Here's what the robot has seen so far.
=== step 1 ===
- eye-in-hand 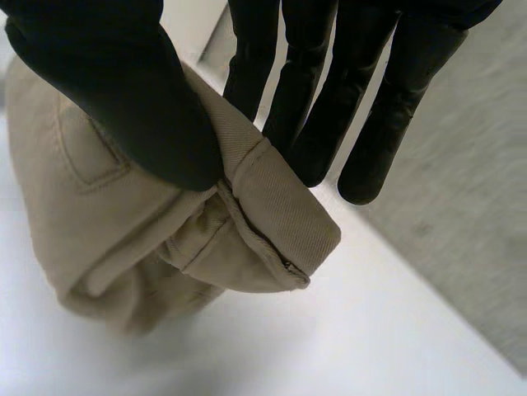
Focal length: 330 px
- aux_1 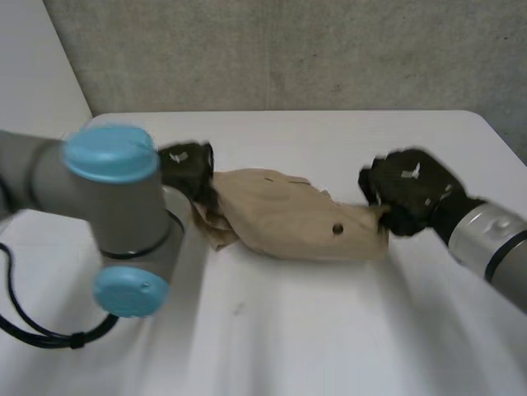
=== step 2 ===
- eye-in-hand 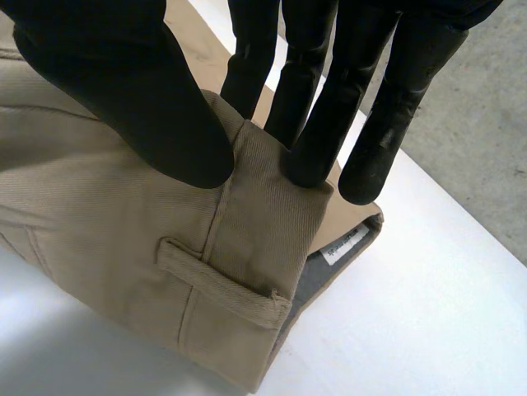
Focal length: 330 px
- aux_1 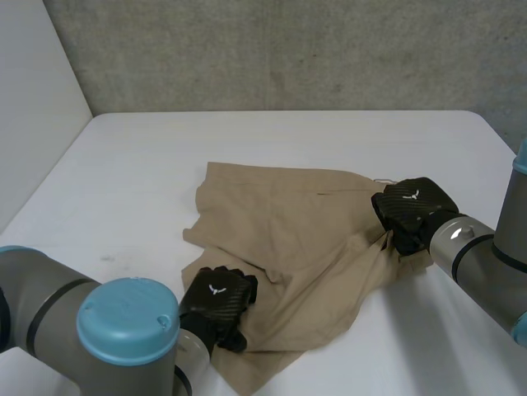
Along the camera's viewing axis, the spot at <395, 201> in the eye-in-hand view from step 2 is 46.6 centimeters out.
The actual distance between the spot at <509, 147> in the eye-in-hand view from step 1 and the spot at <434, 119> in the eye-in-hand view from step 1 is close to 13.2 centimeters.
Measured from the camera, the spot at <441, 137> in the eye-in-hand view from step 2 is 60.7 centimeters away.
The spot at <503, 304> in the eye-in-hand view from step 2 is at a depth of 43.2 centimeters.
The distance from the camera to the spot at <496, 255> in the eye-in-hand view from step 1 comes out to 56.4 centimeters.
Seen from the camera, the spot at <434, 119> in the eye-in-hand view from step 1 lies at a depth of 61.7 centimeters.
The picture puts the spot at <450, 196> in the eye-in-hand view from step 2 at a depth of 61.9 centimeters.
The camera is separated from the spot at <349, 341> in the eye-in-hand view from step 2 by 24.6 centimeters.
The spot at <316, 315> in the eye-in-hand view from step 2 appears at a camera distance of 24.5 centimeters.
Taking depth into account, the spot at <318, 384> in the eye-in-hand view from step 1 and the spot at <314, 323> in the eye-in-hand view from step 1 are 6.7 centimeters apart.
